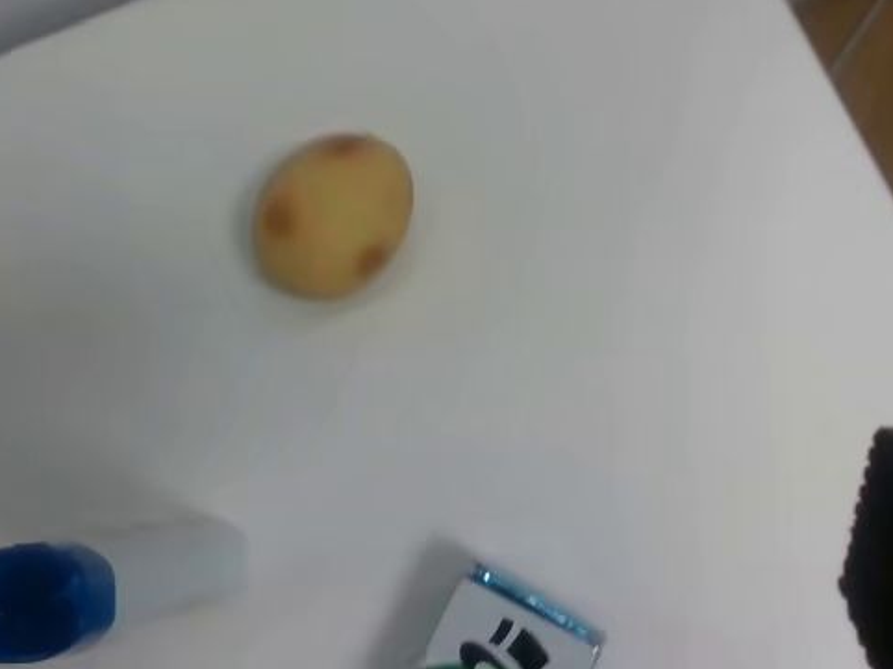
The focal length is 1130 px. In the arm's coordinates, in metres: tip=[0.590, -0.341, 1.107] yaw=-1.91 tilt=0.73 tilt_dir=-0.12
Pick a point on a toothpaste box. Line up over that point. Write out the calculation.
Toothpaste box: pixel (501, 627)
Spot straight below the gripper: (516, 574)
Error right in the picture ≈ -0.005 m
Error up in the picture ≈ -0.019 m
Picture right, in the arm's axes = (cos(yaw), sin(yaw)) = (cos(-1.91), sin(-1.91)) = (-0.333, -0.943)
Picture up, in the arm's axes = (-sin(yaw), cos(yaw)) = (0.943, -0.333)
Move = error right · picture right + error up · picture up = -0.005 · (-0.333, -0.943) + (-0.019) · (0.943, -0.333) = (-0.016, 0.011) m
Target = tip + move = (0.590, -0.341) + (-0.016, 0.011) = (0.574, -0.330) m
Distance to move = √((-0.016)² + 0.011²) = 0.019 m
Lined up already (within 0.02 m)? 0.019 < 0.02, so yes
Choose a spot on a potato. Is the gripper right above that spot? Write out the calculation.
Potato: pixel (336, 202)
Spot straight below the gripper: (516, 574)
Error right in the picture ≈ -0.062 m
Error up in the picture ≈ 0.139 m
Picture right, in the arm's axes = (cos(yaw), sin(yaw)) = (cos(-1.91), sin(-1.91)) = (-0.333, -0.943)
Picture up, in the arm's axes = (-sin(yaw), cos(yaw)) = (0.943, -0.333)
Move = error right · picture right + error up · picture up = -0.062 · (-0.333, -0.943) + 0.139 · (0.943, -0.333) = (0.152, 0.012) m
Target = tip + move = (0.590, -0.341) + (0.152, 0.012) = (0.742, -0.329) m
Distance to move = √(0.152² + 0.012²) = 0.152 m
Lined up (within 0.02 m)? 0.152 ≥ 0.02, so no
